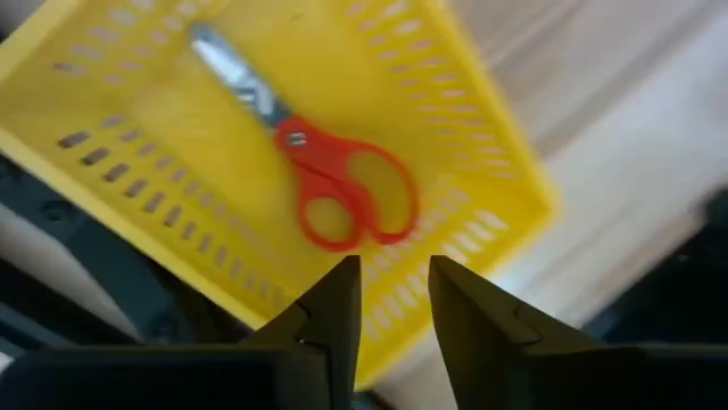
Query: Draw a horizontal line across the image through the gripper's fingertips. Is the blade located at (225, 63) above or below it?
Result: above
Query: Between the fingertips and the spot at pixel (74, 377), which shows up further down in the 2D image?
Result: the spot at pixel (74, 377)
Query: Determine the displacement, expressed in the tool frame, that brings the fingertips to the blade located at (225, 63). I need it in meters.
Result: left by 0.065 / up by 0.060 / forward by 0.057
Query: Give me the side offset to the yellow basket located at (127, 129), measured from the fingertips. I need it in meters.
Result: left by 0.098
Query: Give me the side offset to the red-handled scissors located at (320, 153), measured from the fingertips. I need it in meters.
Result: left by 0.031
